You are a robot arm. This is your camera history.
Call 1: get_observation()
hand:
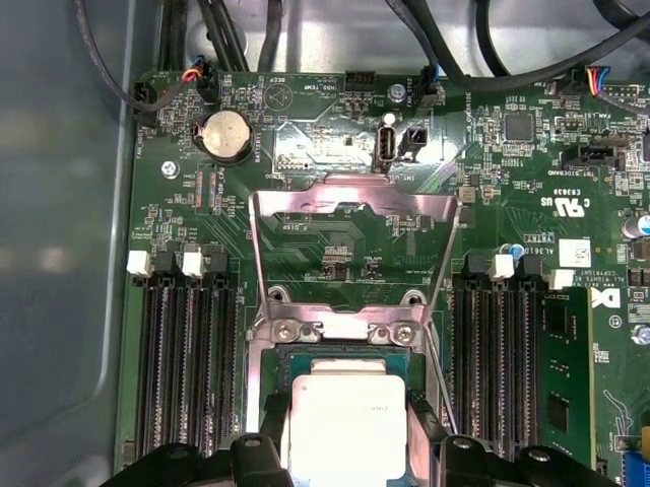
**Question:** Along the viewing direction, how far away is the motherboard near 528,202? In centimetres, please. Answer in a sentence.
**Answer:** The camera sees the motherboard near 528,202 at a depth of 16.7 centimeters.

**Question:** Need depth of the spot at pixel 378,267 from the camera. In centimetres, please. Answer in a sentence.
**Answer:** The depth at the spot at pixel 378,267 is 16.5 centimeters.

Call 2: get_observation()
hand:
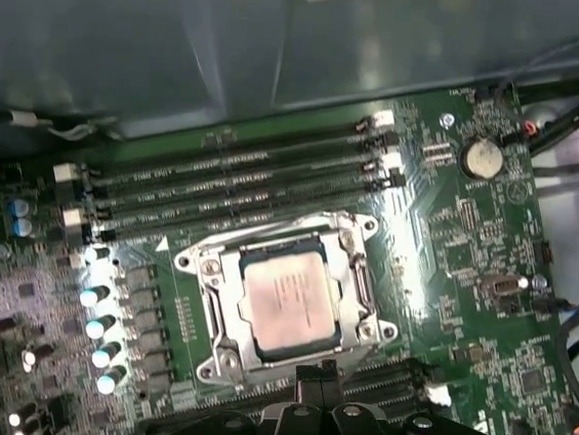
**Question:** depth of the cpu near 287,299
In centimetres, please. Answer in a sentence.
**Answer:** The depth of the cpu near 287,299 is 19.6 centimeters.

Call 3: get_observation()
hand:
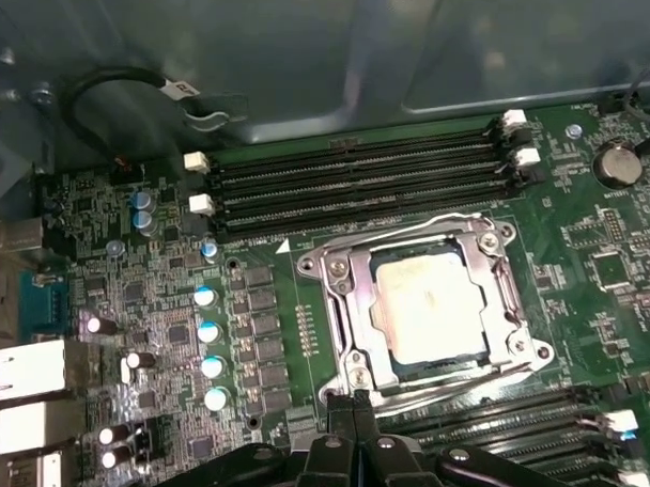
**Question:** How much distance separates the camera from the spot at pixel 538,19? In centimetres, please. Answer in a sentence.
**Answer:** From the viewpoint of this photo, the spot at pixel 538,19 is 16.0 centimeters away.

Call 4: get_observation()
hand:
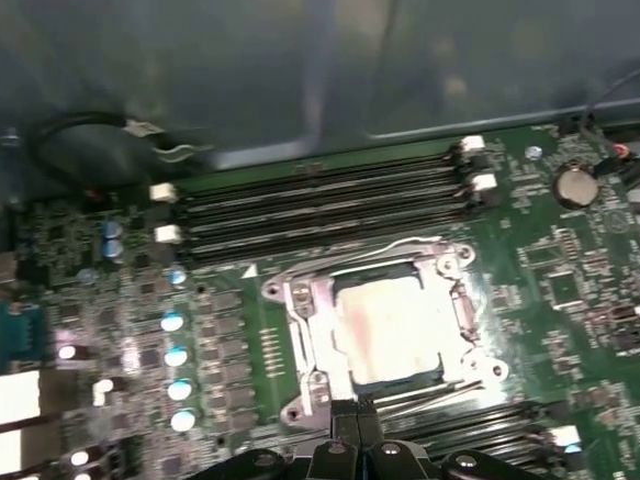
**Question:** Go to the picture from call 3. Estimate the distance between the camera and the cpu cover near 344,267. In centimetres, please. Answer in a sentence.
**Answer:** Seen from the camera, the cpu cover near 344,267 lies at a depth of 18.3 centimeters.

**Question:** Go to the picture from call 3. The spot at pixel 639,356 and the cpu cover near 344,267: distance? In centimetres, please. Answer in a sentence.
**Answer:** The real-world distance between the spot at pixel 639,356 and the cpu cover near 344,267 is approximately 13.7 centimeters.

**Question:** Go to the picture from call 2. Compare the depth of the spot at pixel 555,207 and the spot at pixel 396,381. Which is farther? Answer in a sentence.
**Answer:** Between the spot at pixel 555,207 and the spot at pixel 396,381, the object deeper in the scene is the spot at pixel 555,207.

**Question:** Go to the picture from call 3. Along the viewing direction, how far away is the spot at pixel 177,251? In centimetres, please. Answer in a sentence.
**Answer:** Along the camera's viewing axis, the spot at pixel 177,251 is 18.6 centimeters out.

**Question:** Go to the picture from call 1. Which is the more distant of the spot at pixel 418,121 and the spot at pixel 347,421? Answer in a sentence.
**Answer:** From the camera's viewpoint, the farther of the spot at pixel 418,121 and the spot at pixel 347,421 is the spot at pixel 418,121.

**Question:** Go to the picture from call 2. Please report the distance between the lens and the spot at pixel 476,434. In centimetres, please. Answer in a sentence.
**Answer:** Relative to the camera, the spot at pixel 476,434 sits at a depth of 10.0 centimeters.

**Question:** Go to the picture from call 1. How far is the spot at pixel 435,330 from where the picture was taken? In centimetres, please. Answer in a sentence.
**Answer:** From the look of it, the spot at pixel 435,330 is 16.1 centimeters from the camera.

